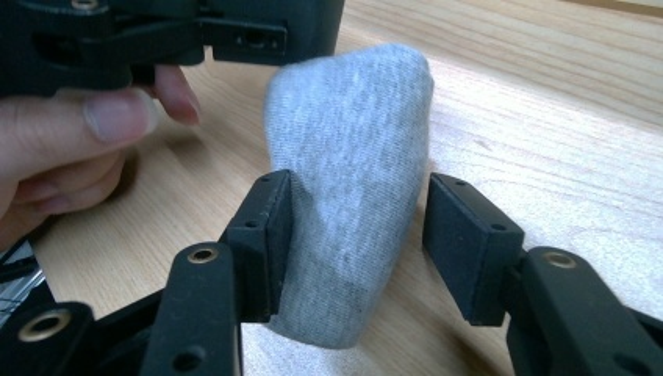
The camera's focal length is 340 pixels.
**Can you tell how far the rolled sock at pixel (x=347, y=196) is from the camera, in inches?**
That's 3.5 inches.

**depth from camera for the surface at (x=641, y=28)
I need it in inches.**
It's about 4.6 inches away.

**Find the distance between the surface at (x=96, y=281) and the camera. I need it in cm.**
Depth: 15.0 centimetres.

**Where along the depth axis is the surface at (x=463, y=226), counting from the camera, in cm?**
Close to 7.3 centimetres.

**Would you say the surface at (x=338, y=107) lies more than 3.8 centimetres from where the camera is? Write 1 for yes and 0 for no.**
1

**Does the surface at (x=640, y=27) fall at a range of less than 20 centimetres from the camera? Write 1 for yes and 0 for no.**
1

